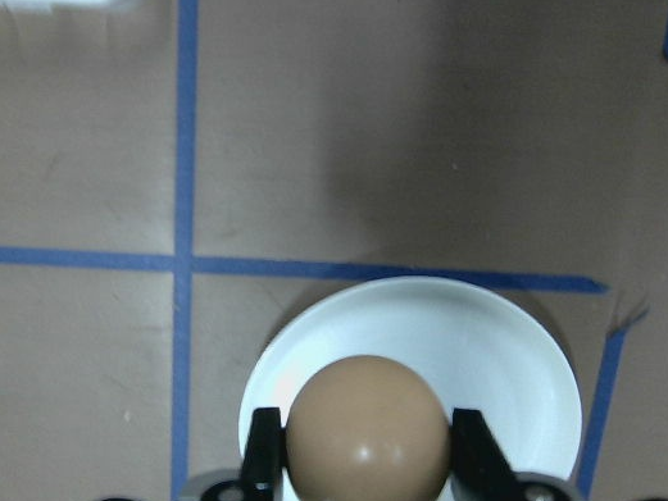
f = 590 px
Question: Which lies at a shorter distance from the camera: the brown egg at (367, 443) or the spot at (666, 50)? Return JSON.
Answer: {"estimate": "brown egg at (367, 443)"}

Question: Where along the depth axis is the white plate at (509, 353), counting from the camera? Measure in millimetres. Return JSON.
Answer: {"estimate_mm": 296}

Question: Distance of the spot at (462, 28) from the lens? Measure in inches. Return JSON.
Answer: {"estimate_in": 10.3}

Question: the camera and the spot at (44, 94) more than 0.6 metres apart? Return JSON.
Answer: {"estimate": false}

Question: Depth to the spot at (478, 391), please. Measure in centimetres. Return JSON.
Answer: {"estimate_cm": 30.2}

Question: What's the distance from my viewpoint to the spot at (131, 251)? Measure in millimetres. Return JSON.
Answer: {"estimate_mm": 285}

